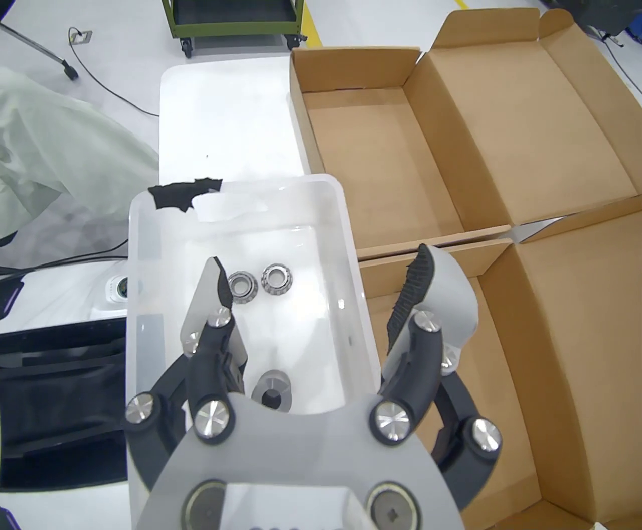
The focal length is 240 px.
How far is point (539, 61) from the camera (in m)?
0.334
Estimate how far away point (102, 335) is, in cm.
52.5
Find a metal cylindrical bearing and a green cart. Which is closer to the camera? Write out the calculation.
Metal cylindrical bearing: at (277, 276), depth ≈ 29.7 cm
Green cart: at (190, 19), depth ≈ 111.8 cm
Compare the depths: 29.7 < 111.8
Answer: metal cylindrical bearing
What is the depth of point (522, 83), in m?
0.327
